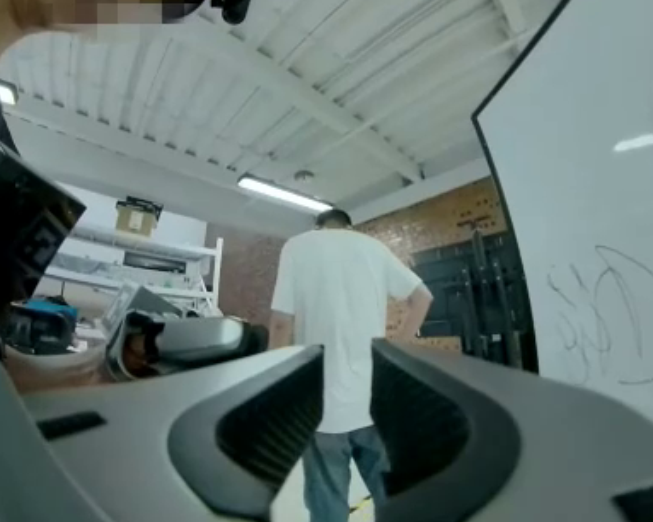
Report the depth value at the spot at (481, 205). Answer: 231.9 cm
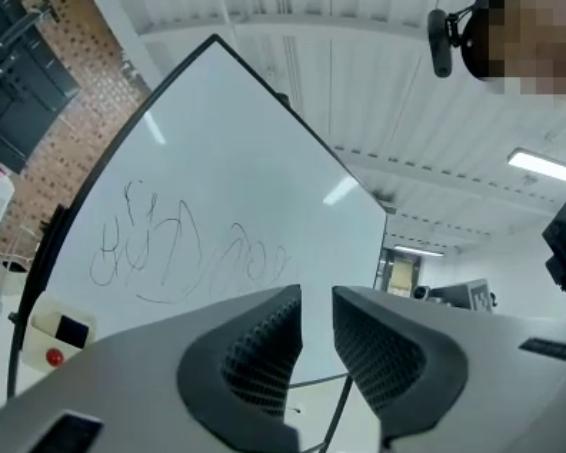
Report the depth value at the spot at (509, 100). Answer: 100.9 cm
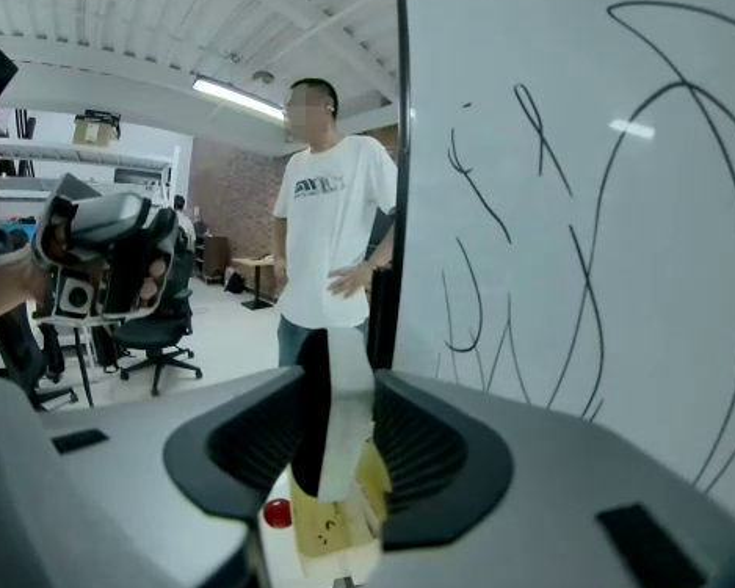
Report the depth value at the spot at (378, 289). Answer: 23.8 cm
